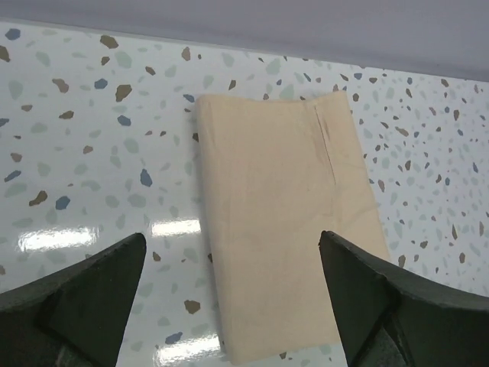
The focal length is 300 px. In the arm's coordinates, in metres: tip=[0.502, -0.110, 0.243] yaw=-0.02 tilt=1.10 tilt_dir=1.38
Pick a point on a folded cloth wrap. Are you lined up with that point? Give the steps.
Folded cloth wrap: at (267, 230)
Where the gripper would land if lowered straight down: (178, 246)
Offset right in the image ≈ 0.096 m
Offset up in the image ≈ 0.020 m
Image right, in the arm's axes = (cos(yaw), sin(yaw)) = (cos(-0.02), sin(-0.02)) = (1.000, -0.020)
Image up, in the arm's axes = (-sin(yaw), cos(yaw)) = (0.020, 1.000)
Move = offset right · image right + offset up · image up = 0.096 · (1.000, -0.020) + 0.020 · (0.020, 1.000) = (0.096, 0.018) m
New position = tip + move = (0.502, -0.110) + (0.096, 0.018) = (0.598, -0.092) m
Distance to move = √(0.096² + 0.018²) = 0.098 m
Lined up (within 0.02 m)? 0.098 ≥ 0.02, so no
